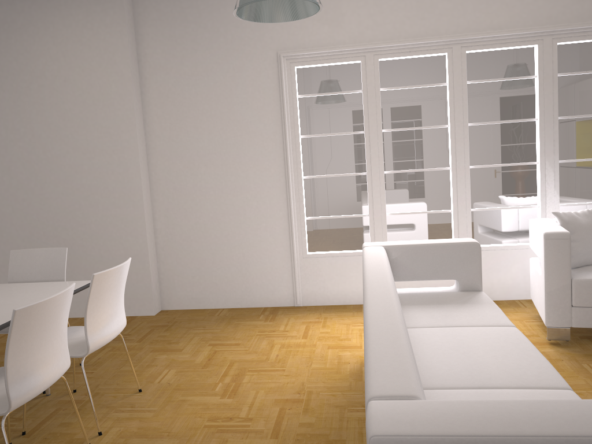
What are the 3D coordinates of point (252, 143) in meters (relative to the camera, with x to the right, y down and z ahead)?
(-0.43, -0.68, 5.08)

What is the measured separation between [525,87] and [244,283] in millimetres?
3302

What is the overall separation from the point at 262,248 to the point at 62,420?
8.21 feet

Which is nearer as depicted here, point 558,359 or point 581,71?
point 558,359

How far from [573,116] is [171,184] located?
3.90 meters

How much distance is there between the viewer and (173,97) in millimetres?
5132

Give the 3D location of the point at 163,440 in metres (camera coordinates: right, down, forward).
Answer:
(-0.73, 1.26, 2.82)

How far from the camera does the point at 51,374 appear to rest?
2502 millimetres

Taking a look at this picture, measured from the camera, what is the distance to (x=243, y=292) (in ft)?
17.3

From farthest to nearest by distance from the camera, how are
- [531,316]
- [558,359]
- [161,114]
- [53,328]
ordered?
[161,114] → [531,316] → [558,359] → [53,328]

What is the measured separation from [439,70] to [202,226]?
2775 mm

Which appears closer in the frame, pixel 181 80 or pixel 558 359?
pixel 558 359

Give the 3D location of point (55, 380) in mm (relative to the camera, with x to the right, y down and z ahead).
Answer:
(-1191, 838, 2542)

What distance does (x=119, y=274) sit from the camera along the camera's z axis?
3125mm

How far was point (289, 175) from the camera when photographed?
16.5ft

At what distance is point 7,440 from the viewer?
2268 millimetres

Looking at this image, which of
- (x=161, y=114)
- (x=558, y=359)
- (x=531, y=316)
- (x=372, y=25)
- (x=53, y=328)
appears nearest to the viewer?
(x=53, y=328)

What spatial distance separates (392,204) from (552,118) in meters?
1.65

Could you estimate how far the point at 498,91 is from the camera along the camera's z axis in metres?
4.79

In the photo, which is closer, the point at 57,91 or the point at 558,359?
the point at 558,359

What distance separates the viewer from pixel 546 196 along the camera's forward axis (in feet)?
15.7

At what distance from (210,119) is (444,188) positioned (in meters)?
2.40

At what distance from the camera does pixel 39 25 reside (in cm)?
504
